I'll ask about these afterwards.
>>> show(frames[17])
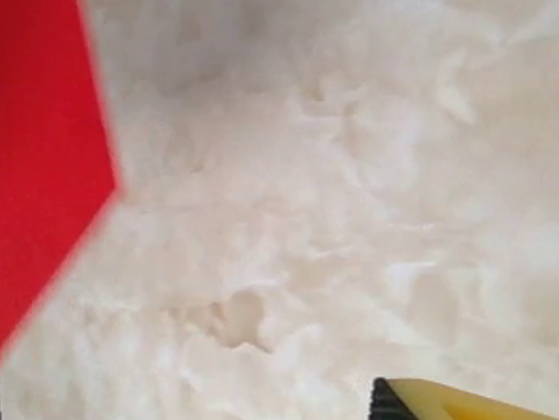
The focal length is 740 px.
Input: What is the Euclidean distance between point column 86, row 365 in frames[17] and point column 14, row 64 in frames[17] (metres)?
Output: Approx. 0.293 m.
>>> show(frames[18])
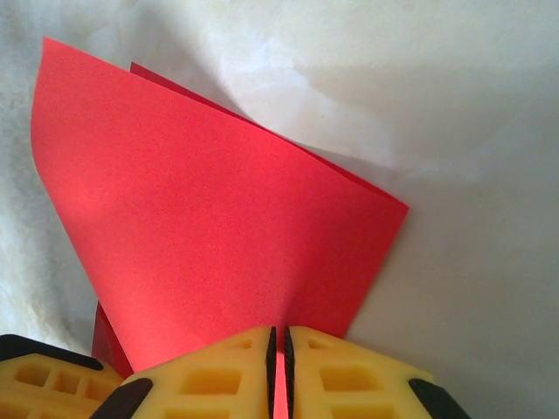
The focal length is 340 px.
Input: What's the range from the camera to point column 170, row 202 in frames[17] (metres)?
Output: Approx. 0.383 m.
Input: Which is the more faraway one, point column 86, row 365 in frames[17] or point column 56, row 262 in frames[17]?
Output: Point column 86, row 365 in frames[17].
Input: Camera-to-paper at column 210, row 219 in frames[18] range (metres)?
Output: Approx. 0.096 m.
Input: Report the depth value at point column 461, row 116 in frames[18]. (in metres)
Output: Approx. 0.063 m.
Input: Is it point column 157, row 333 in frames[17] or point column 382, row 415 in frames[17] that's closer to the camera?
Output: Point column 382, row 415 in frames[17].
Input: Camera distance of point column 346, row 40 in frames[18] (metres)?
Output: Approx. 0.072 m.
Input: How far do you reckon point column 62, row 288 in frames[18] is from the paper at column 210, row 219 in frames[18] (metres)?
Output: Approx. 0.122 m.
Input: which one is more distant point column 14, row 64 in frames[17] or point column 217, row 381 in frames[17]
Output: Point column 217, row 381 in frames[17].
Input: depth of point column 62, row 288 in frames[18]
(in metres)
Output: Approx. 0.171 m.
